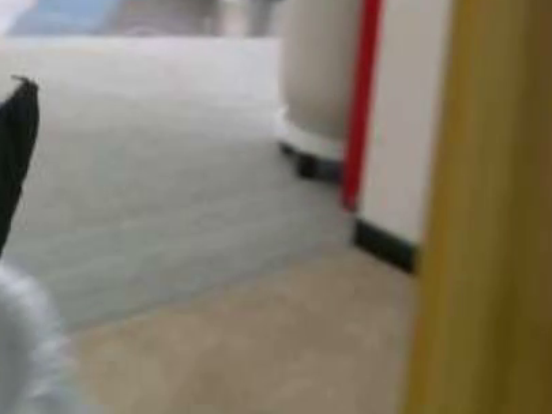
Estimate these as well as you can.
Question: the camera and point (x=489, y=221) less than 1 m apart?
a. Yes b. No
Answer: a. Yes

Question: Could you estimate how far point (x=503, y=187) is from the camera?
a. 1.18 m b. 0.59 m
Answer: b. 0.59 m

Question: Camera-to-point (x=160, y=203) range?
a. 1.61 m b. 3.01 m c. 10.52 m d. 5.63 m
Answer: a. 1.61 m

